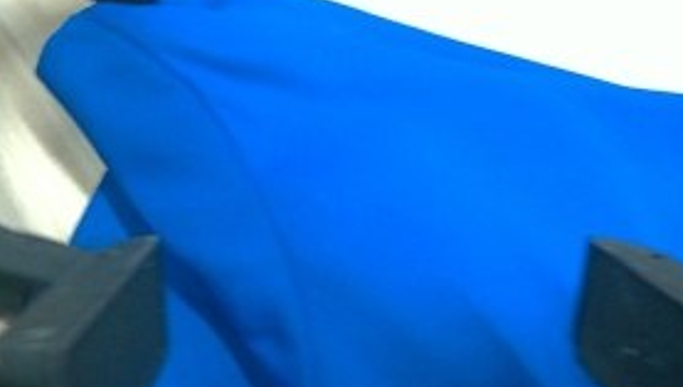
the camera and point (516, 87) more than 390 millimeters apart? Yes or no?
No.
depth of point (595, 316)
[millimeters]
90 millimeters.
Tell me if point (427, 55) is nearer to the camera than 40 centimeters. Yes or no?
Yes.
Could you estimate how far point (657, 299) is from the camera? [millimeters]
76 millimeters.
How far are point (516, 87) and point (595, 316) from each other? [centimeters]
10.1 centimeters.
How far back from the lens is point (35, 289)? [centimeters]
10.1 centimeters.
